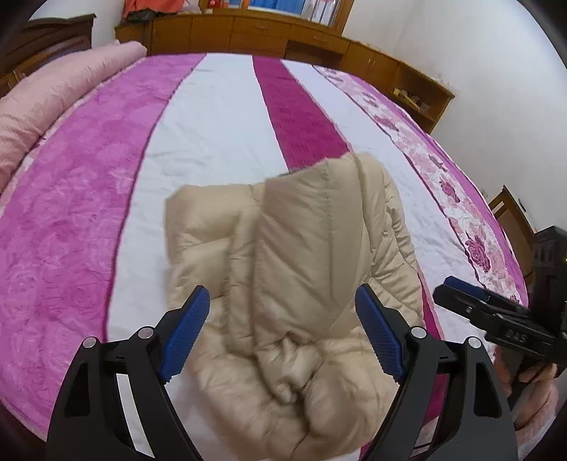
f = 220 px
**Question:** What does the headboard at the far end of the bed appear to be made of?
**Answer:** Brown wood

**Question:** Compare the depth of point (240, 299) and point (96, 265); which is closer to the camera?
**Answer:** Point (240, 299)

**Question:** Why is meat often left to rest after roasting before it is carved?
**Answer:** Resting allows the meat to retain more of its juices when it is cut.

**Question:** For this image, is point (364, 85) less than 21 inches away from the camera?
**Answer:** No

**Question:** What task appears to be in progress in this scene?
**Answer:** A crumpled beige item is apparently being handled or folded on a bed.

**Question:** Farther one, the spot at (293, 269) or point (234, 66)?
**Answer:** Point (234, 66)

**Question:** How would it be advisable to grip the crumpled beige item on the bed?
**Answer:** Pinch a raised fold gently

